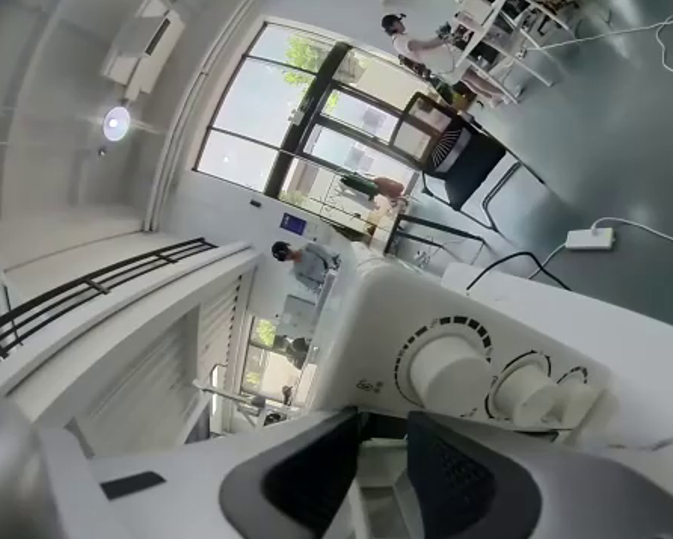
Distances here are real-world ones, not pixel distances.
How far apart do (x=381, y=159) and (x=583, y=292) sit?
436.5 centimetres

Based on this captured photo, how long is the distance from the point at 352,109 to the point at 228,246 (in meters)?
3.474

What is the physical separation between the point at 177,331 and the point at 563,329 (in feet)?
12.305

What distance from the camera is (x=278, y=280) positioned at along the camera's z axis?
4.842m

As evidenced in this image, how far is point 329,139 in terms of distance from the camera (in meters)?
4.355

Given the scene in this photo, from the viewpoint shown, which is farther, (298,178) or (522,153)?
(298,178)

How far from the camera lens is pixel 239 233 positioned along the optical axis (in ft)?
15.335

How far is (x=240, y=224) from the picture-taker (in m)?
4.631

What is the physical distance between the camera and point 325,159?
4.446 m

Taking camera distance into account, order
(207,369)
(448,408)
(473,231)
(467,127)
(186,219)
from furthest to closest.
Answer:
(186,219)
(207,369)
(473,231)
(467,127)
(448,408)

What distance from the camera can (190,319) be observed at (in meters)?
2.981

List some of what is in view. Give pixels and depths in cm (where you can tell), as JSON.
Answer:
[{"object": "control knobs", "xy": [448, 370], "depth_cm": 8.5}, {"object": "door handle", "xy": [377, 486]}]

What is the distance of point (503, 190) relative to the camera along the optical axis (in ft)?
5.189

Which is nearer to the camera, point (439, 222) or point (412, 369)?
point (412, 369)

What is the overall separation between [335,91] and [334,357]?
5385 mm

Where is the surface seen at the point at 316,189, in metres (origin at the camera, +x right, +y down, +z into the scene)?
(-0.425, -1.575, 4.542)

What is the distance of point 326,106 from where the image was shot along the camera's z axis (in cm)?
420.0

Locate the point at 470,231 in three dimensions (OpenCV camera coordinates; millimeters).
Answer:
(1216, -383, 1894)
